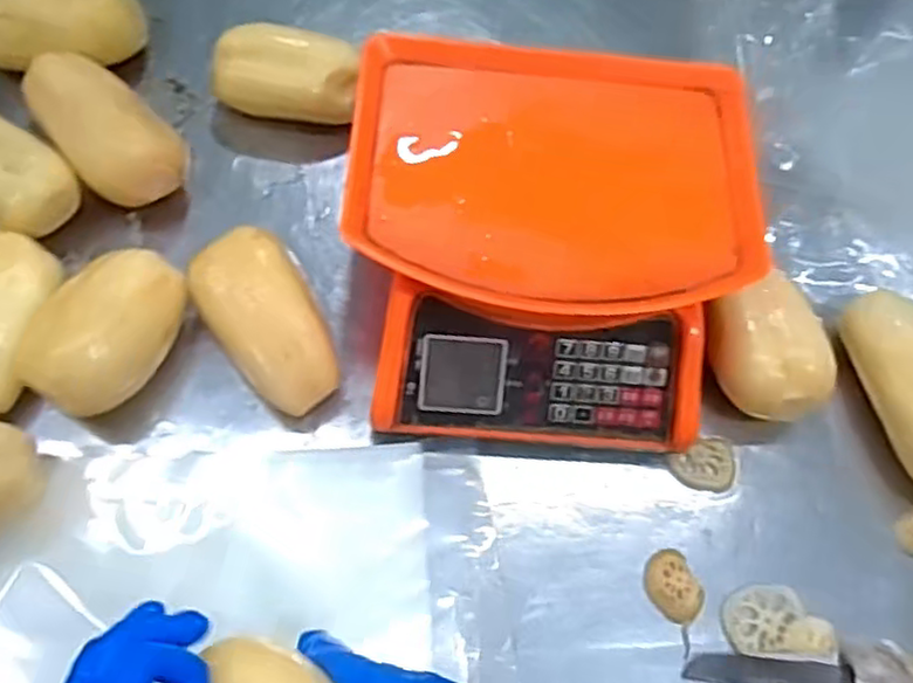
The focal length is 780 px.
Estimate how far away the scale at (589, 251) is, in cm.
58.9
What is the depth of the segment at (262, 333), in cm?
57.4
